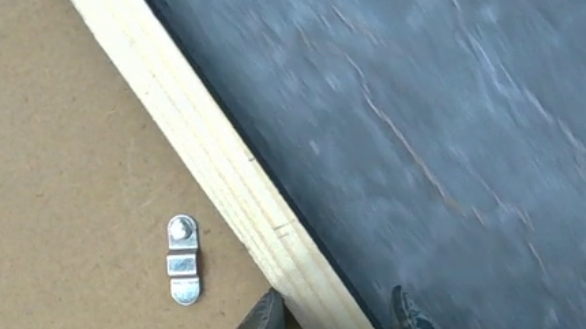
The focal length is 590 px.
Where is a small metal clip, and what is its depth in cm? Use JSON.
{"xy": [181, 225], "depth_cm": 15.5}
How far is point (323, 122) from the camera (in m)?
0.162
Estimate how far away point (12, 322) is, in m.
0.157
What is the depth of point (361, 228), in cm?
16.4
